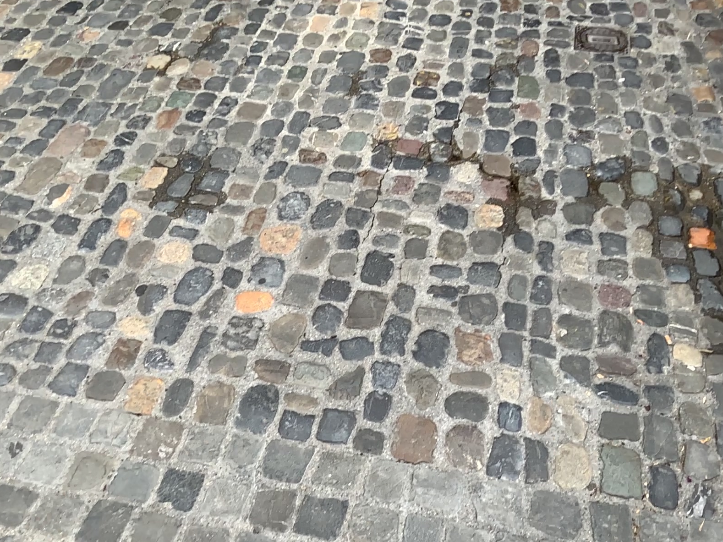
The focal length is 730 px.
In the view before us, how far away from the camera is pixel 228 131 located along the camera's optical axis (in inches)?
99.1

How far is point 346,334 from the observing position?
1864mm

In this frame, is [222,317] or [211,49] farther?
[211,49]

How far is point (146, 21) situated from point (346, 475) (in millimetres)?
2293

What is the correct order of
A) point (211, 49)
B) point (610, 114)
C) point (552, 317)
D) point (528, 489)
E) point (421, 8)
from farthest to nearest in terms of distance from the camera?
point (421, 8) → point (211, 49) → point (610, 114) → point (552, 317) → point (528, 489)

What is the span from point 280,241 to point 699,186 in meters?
1.31

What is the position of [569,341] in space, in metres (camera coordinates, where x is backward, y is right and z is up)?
(-1.84, 0.53, -0.18)

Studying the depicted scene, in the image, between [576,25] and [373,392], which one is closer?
[373,392]

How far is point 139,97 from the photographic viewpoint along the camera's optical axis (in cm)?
269

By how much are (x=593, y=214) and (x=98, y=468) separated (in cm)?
153

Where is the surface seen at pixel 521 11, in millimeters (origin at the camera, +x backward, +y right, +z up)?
(-3083, 670, 1087)

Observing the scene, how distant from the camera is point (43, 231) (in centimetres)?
217

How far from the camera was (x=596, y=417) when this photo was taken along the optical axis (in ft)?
5.52

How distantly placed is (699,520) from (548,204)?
1.03 meters

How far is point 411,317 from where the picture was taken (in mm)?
1906

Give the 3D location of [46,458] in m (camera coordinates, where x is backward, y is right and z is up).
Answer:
(-1.63, -0.71, -0.42)

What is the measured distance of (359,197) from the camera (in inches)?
88.9

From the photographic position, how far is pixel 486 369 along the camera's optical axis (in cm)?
179

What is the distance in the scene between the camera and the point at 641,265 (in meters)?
2.03

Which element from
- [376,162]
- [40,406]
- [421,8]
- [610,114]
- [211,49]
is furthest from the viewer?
[421,8]

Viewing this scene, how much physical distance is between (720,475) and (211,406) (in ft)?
3.77

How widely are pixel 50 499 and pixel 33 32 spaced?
2213 millimetres
